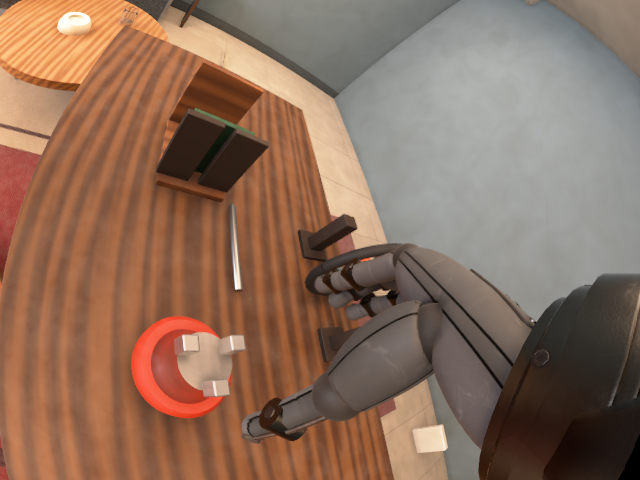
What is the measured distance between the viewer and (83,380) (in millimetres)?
241

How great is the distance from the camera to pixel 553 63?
1.78m

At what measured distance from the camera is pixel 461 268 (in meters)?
0.09

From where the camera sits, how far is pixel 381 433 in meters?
0.55

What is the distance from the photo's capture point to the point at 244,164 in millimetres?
483

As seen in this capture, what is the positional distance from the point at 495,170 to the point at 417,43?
6.945ft

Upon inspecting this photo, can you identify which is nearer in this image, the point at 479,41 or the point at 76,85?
the point at 76,85

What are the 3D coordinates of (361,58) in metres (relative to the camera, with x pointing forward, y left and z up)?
(3.388, -0.568, 2.484)

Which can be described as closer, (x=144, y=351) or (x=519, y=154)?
(x=144, y=351)

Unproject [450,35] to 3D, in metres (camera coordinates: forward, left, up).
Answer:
(2.661, -1.598, 2.503)

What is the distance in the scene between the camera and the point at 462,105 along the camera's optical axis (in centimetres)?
250.5

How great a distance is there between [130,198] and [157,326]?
0.789 feet

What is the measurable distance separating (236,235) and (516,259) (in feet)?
7.51

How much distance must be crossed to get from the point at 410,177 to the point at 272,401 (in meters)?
3.00

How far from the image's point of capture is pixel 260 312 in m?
0.49

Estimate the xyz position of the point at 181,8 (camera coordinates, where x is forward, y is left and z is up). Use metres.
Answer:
(2.210, 1.535, 2.566)

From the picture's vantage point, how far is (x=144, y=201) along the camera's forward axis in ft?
1.37

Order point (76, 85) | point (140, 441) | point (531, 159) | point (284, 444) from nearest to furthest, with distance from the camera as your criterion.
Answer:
point (140, 441)
point (284, 444)
point (76, 85)
point (531, 159)

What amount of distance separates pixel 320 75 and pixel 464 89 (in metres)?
1.97

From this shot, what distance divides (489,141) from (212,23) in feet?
10.62

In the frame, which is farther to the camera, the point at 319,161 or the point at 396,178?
the point at 396,178

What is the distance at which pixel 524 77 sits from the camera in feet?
6.61

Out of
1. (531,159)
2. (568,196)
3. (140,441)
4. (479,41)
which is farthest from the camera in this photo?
(479,41)
